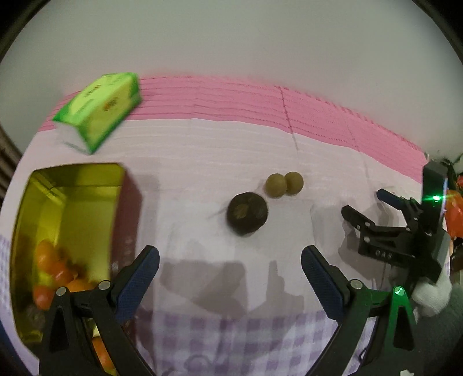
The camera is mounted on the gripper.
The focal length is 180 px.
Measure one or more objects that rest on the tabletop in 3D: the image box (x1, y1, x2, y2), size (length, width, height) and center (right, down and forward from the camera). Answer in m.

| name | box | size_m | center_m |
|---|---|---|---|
| small green-brown fruit | [265, 173, 287, 198] | [0.024, 0.020, 0.020] | [0.049, -0.001, 0.195] |
| small green-brown fruit | [285, 172, 304, 195] | [0.022, 0.020, 0.019] | [0.072, -0.005, 0.201] |

